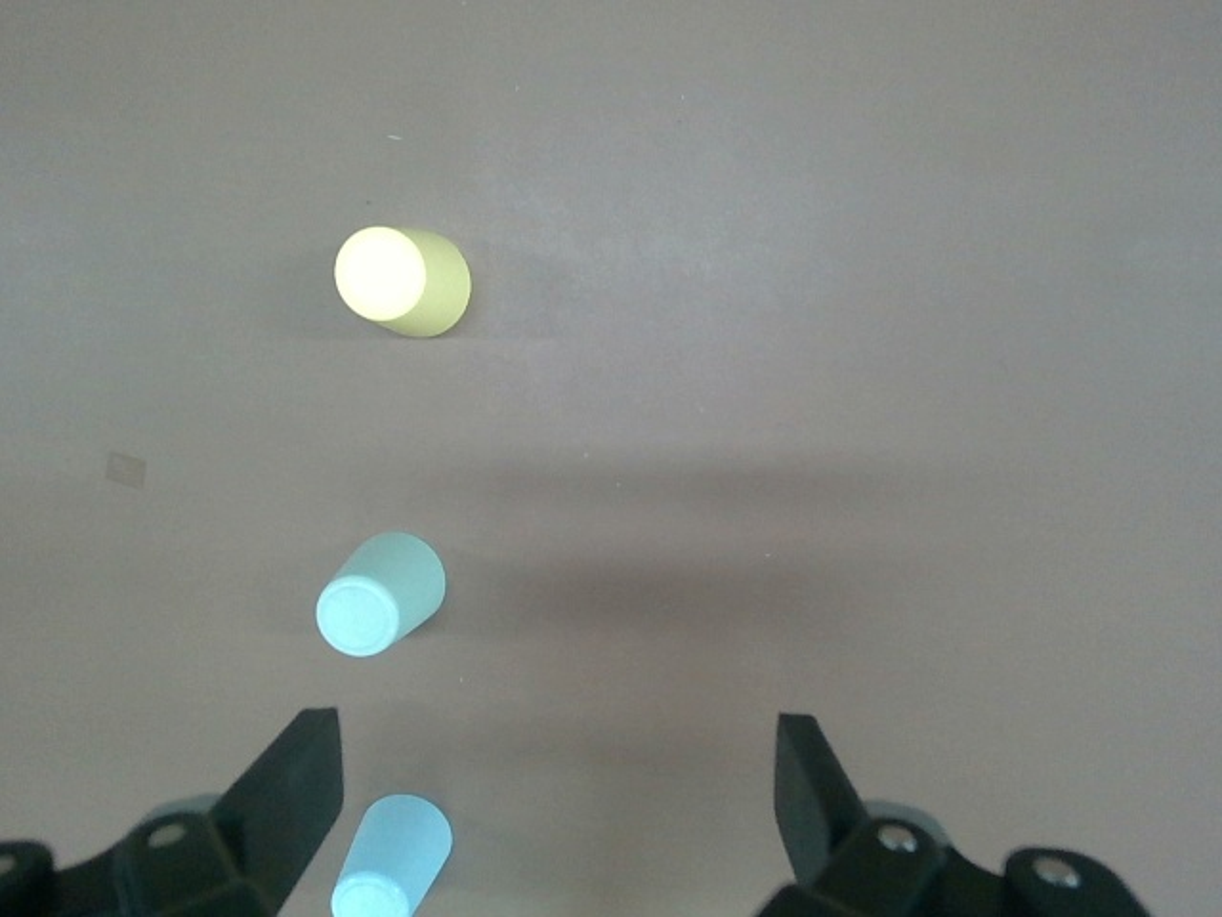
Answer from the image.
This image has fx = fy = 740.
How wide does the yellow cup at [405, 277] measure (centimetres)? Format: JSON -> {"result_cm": 6.3}
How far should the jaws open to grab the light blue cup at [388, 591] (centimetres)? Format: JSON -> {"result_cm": 6.4}
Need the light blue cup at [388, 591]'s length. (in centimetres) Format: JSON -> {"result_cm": 9.9}
